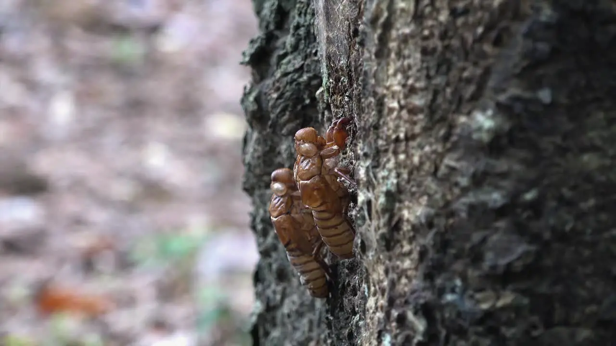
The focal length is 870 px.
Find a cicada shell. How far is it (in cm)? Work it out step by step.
Pixel: (325, 186)
Endpoints: (314, 129), (340, 257)
Size in pixels = √((340 - 314)² + (257 - 129)²) = 131 px
Real size ≈ 2.8 cm
Depth = focal length · real size / size in pixels = 870 · 2.8 / 131 = 18.6 cm
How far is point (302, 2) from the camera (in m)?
0.219
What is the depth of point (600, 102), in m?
0.142
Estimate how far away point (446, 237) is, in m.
0.149
